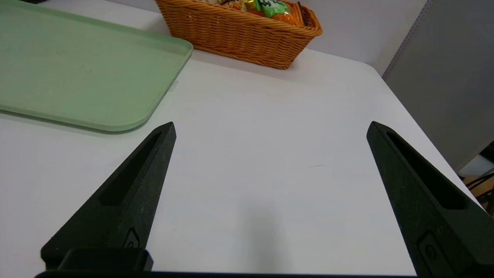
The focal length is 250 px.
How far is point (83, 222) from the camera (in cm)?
6.6
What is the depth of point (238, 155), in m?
0.271
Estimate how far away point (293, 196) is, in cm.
24.4
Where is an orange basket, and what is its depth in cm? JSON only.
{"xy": [225, 31], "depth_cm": 41.8}
